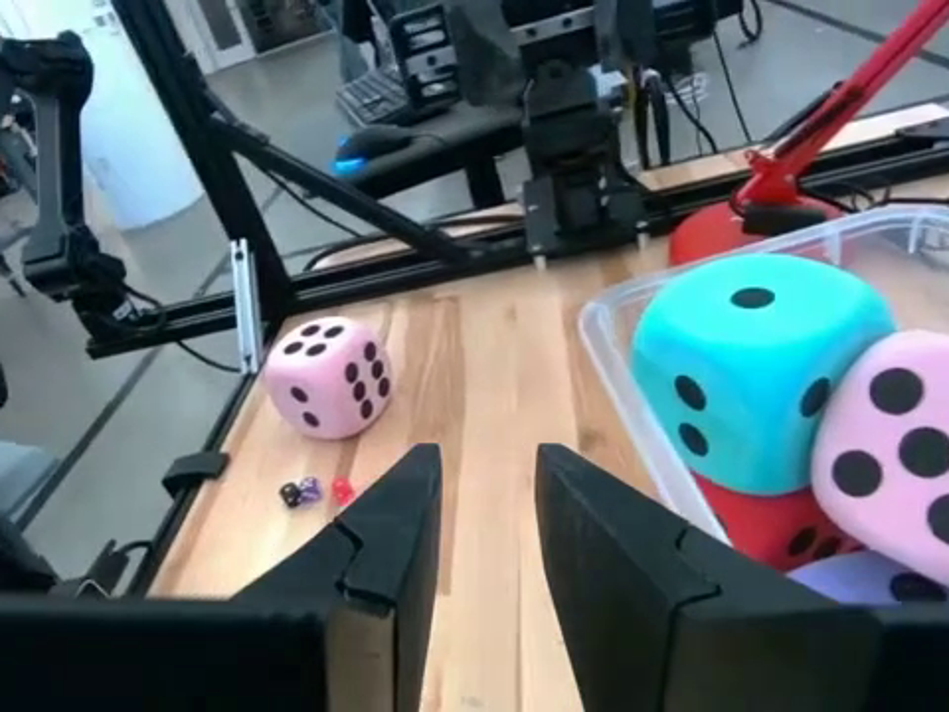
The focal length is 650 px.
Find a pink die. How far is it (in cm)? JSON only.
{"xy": [934, 444], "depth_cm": 21.4}
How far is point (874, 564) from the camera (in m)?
0.244
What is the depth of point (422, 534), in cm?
7.6
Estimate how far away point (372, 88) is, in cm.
122.2
